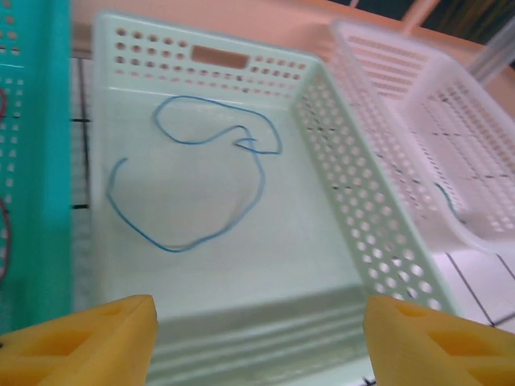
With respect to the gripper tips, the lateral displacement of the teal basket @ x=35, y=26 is 20.8 cm to the left.
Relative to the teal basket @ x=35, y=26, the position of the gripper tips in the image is lower.
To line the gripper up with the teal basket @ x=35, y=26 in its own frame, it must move 8.3 cm up.
